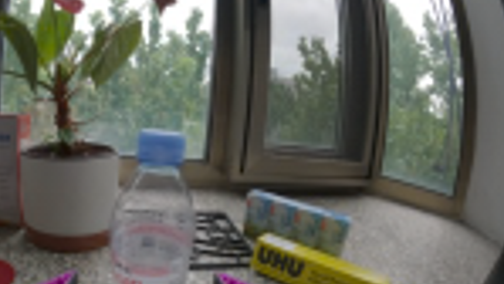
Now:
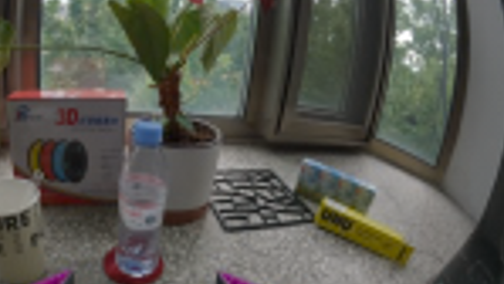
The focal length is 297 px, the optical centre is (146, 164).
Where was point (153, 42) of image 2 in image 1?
[28, 53]
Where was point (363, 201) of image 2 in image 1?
[333, 237]
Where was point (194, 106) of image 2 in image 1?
hidden
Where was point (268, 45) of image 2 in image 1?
[230, 75]
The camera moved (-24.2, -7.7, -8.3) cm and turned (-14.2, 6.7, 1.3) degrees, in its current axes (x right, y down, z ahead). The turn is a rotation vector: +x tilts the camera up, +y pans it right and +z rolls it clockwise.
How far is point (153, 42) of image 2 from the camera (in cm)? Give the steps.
Match in image 1: (28, 53)
Lens distortion: too large to triangulate
Depth ≈ 41.5 cm
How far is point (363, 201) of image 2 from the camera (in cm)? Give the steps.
Match in image 1: (333, 237)
Lens distortion: too large to triangulate
Depth ≈ 53.7 cm
